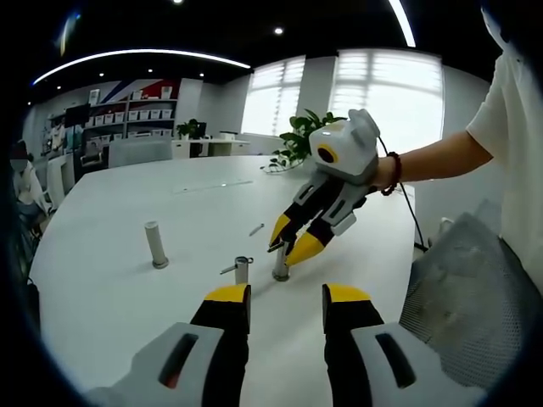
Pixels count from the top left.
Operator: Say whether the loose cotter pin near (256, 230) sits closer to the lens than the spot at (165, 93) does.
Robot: Yes
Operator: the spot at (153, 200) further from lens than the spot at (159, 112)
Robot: No
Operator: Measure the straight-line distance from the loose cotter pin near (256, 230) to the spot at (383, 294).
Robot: Roughly 25.7 centimeters
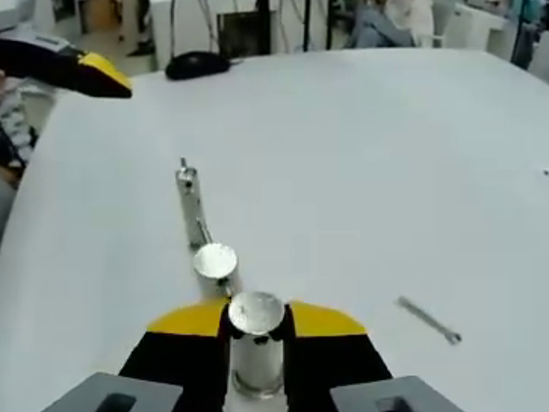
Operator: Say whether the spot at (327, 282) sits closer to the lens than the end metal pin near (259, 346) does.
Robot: No
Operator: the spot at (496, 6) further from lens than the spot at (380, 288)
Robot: Yes
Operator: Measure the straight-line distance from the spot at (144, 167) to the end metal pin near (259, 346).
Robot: Roughly 23.8 centimeters
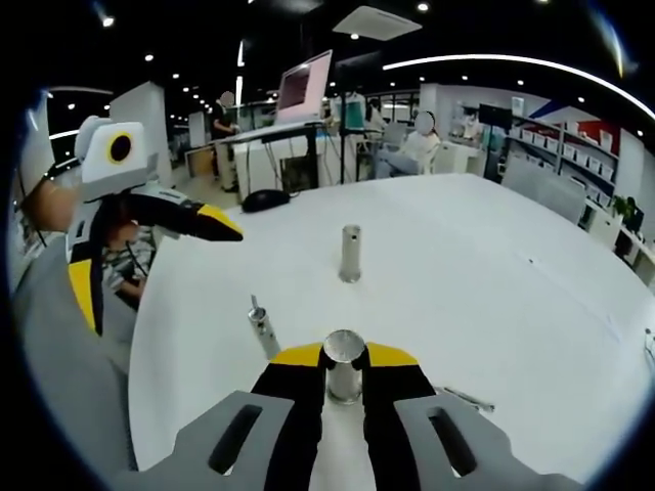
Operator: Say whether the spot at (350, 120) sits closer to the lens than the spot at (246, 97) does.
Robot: Yes
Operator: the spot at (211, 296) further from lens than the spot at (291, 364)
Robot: Yes
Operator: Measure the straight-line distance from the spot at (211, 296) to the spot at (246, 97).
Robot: Roughly 558.3 centimeters
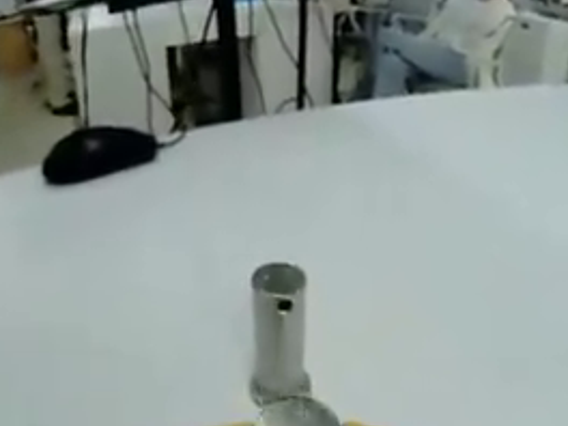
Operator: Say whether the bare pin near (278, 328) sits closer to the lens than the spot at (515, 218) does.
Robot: Yes
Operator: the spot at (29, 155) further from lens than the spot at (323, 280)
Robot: Yes
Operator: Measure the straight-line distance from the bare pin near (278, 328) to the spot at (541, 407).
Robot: Roughly 13.0 centimeters
